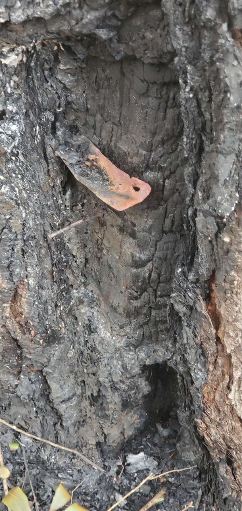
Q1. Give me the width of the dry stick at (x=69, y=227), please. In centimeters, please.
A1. around 0.5 cm

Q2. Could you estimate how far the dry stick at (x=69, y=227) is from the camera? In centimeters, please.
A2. around 69.1 cm

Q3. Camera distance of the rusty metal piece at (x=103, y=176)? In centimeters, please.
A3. around 64.0 cm

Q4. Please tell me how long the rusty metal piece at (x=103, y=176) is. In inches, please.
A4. around 4.5 in

